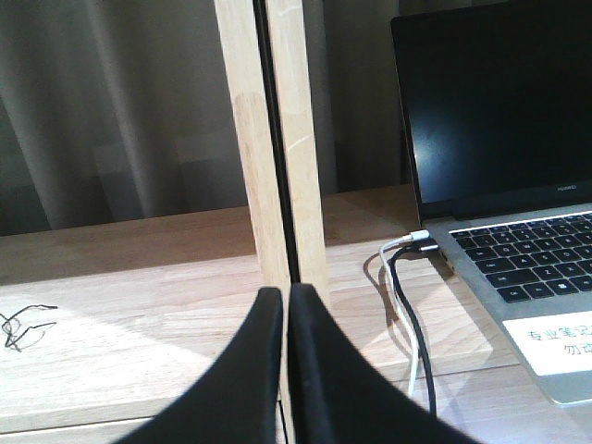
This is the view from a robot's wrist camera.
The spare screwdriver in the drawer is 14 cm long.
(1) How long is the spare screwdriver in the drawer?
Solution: The spare screwdriver is 14 cm long.
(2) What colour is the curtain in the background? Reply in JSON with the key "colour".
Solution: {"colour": "grey"}
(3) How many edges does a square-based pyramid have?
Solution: A square-based pyramid has eight edges.
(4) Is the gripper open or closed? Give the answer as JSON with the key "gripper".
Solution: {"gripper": "closed"}
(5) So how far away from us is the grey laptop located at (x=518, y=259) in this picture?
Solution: Around 15.6 in.
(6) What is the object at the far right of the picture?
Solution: It is an open laptop.
